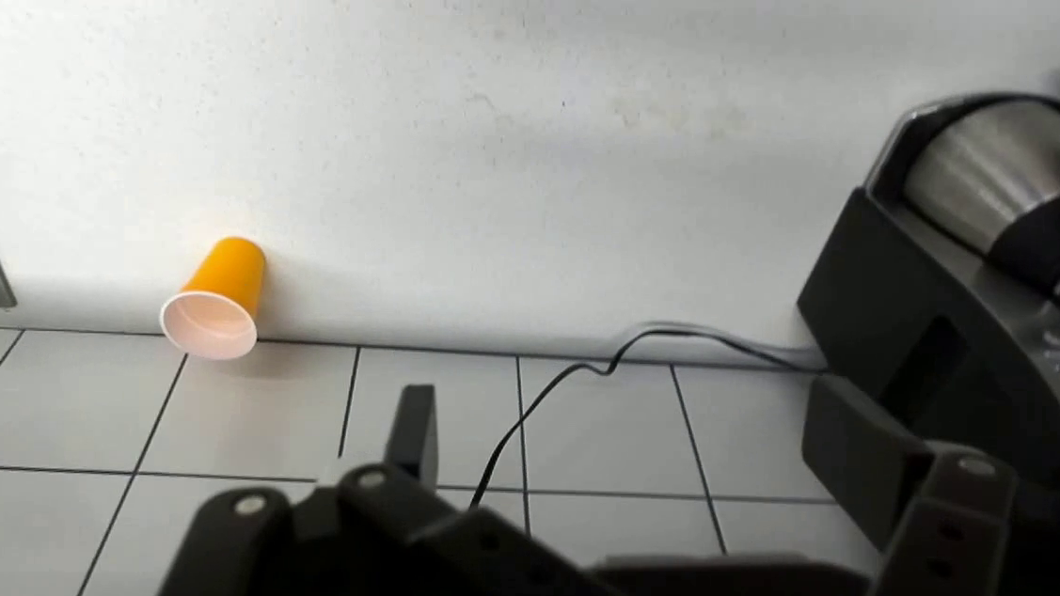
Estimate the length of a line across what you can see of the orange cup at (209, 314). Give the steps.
True size ≈ 12.2 cm
Edges: (205, 357), (217, 243)
Apparent size = sqrt((217 - 205)^2 + (357 - 243)^2) = 115 px
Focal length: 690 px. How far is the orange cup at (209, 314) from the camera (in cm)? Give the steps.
Distance from the camera = focal length * true size / apparent size = 690 * 12.2 / 115 = 73.2 cm
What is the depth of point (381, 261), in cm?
77.9
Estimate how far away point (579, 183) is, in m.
0.715
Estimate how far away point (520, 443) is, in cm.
77.6
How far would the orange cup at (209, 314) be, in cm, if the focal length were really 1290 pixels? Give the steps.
Distance from the camera = focal length * true size / apparent size = 1290 * 12.2 / 115 = 136.9 cm
